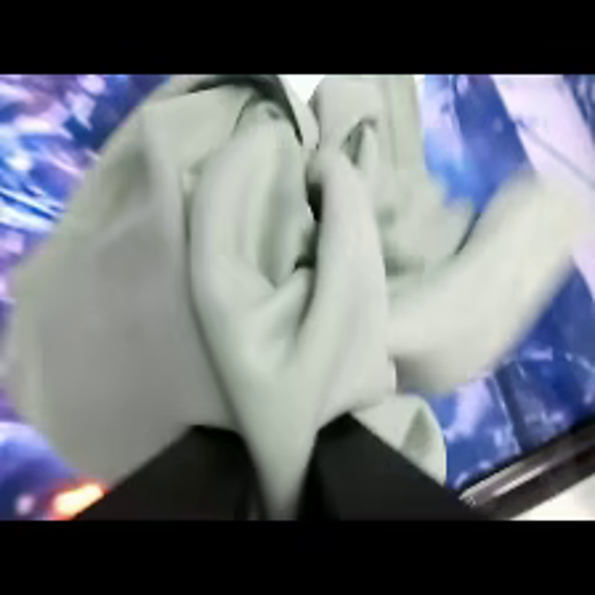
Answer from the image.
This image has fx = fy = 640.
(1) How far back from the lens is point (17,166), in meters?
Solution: approx. 0.334 m
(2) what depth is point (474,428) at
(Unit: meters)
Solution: approx. 0.384 m
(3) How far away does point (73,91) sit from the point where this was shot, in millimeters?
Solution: approx. 339 mm
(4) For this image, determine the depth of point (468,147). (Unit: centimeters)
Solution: approx. 37.4 cm
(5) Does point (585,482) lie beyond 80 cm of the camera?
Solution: no
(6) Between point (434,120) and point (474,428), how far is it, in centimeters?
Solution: approx. 18.4 cm
